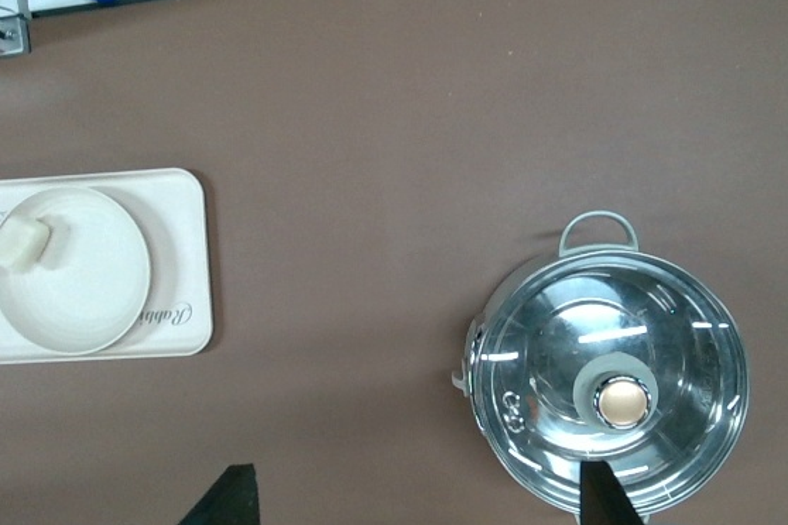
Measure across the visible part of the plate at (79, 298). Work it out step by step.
Actual size ≈ 19.8 cm
Edges: (75, 188), (75, 353)
Apparent size = 353 - 188 = 165 px
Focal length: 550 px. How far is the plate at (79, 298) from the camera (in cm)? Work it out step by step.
Depth = focal length · actual size / apparent size = 550 · 19.8 / 165 = 66.0 cm
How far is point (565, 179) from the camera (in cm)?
61.1
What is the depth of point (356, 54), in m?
0.624
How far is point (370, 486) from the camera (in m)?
0.638
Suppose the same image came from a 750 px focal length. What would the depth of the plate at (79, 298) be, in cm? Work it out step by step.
Depth = focal length · actual size / apparent size = 750 · 19.8 / 165 = 90.0 cm
